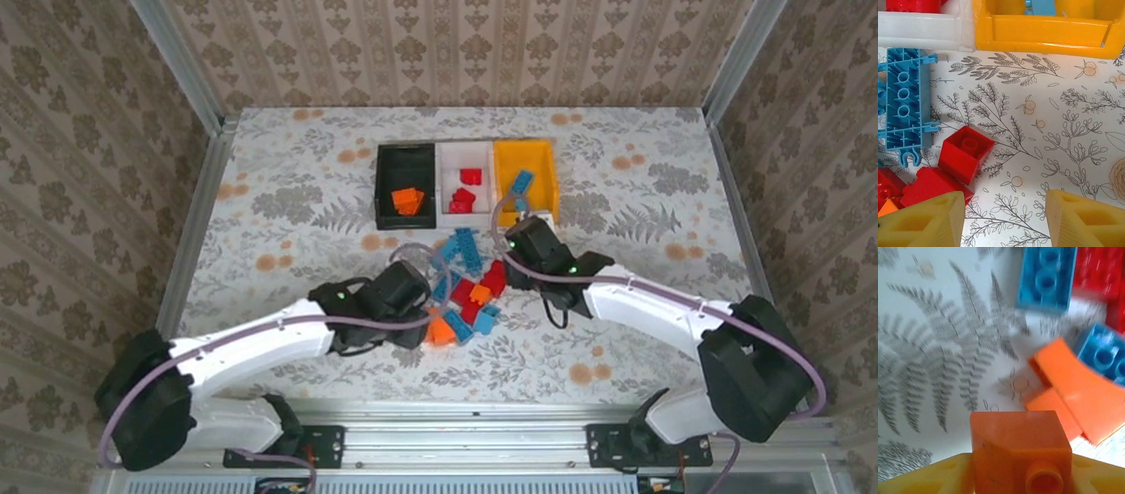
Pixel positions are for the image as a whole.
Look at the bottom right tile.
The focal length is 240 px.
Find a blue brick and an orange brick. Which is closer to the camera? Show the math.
Blue brick: at (1047, 265), depth ≈ 14.5 cm
Orange brick: at (1017, 443), depth ≈ 7.3 cm
Depths: 7.3 < 14.5
Closer: orange brick
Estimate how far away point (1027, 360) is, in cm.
16.3
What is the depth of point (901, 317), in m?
0.157
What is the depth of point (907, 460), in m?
0.157
